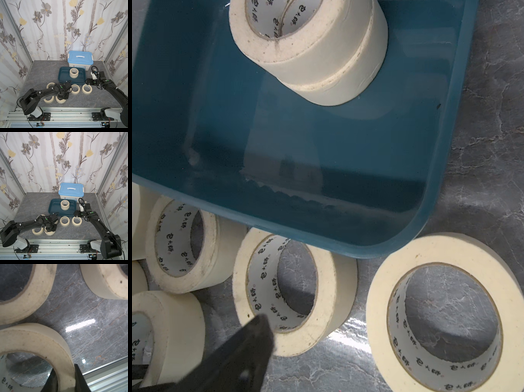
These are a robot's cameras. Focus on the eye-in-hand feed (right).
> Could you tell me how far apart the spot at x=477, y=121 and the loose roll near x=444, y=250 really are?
4.1 inches
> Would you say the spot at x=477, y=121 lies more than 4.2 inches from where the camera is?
yes
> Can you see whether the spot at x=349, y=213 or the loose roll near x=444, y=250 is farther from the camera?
the spot at x=349, y=213
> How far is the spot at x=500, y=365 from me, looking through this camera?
5.8 inches
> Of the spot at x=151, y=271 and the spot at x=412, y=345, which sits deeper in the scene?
the spot at x=151, y=271
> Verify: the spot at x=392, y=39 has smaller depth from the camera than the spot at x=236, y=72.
yes
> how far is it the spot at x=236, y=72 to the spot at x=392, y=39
8.1 inches
